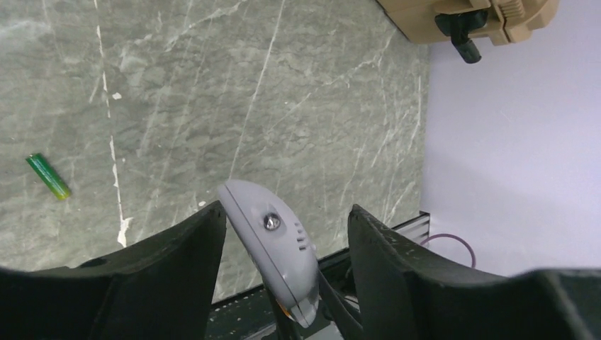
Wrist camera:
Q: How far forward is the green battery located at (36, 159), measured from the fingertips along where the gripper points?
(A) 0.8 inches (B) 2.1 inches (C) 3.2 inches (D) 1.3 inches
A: C
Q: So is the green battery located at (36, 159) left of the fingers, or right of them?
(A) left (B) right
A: A
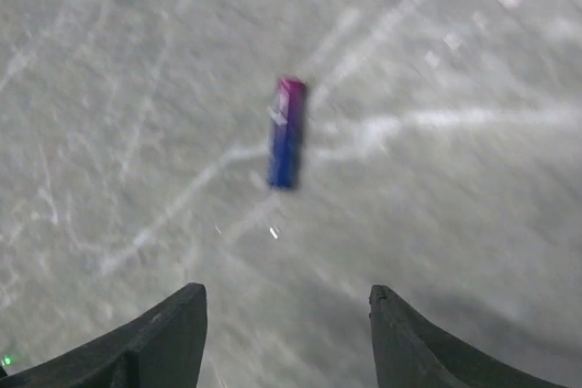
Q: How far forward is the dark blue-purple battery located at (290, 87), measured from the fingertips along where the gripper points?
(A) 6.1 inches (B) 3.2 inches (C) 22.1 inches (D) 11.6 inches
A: B
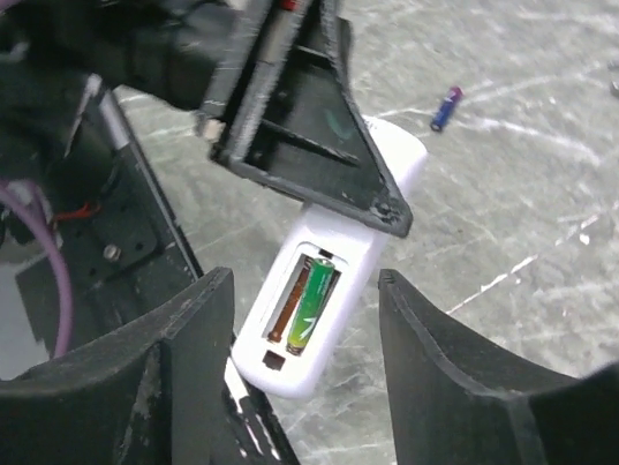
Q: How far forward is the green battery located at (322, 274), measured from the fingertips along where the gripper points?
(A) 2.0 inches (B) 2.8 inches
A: A
